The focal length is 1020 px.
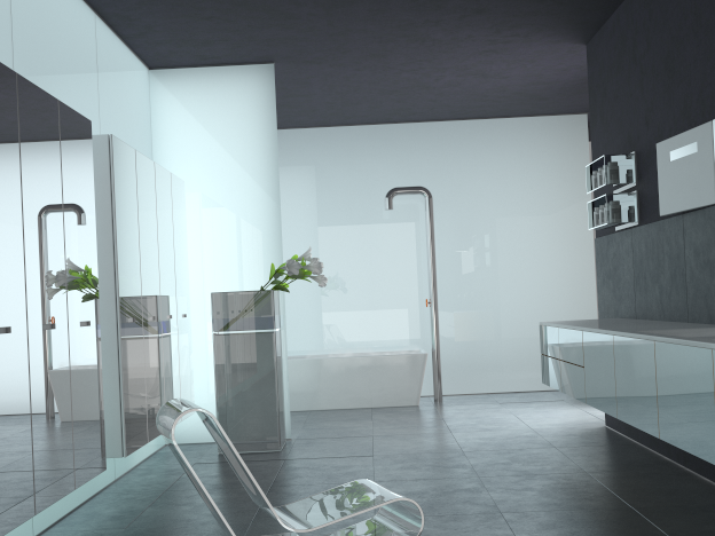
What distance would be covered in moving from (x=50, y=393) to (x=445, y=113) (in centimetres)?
910

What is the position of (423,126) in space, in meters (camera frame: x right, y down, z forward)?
(0.91, -1.94, 14.02)

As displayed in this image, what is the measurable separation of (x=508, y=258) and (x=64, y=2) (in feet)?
26.2

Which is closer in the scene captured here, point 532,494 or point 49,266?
point 49,266

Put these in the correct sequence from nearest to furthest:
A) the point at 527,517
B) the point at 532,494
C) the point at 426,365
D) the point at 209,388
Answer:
the point at 527,517
the point at 532,494
the point at 209,388
the point at 426,365

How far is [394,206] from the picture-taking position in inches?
551

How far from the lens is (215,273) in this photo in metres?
10.2

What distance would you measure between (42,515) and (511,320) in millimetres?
8677

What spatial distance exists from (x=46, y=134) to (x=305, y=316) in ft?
28.3

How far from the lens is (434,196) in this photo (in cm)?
1399

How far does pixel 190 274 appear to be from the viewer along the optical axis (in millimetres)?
10152

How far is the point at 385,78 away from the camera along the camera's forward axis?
442 inches

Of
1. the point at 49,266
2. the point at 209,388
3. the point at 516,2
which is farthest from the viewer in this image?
the point at 209,388

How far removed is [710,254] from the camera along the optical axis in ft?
22.0

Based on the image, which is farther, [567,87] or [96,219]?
[567,87]

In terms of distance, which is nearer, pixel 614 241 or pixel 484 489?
pixel 484 489

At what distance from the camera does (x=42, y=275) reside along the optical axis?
5.32 metres

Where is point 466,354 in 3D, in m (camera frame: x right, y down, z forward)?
(1.50, 1.19, 13.92)

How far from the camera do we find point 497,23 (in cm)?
920

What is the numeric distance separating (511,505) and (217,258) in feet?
15.4

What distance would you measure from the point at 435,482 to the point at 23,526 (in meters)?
2.92

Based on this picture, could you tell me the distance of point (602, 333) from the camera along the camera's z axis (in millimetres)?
6747

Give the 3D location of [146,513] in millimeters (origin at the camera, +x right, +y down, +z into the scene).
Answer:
(-1412, 1641, 6739)
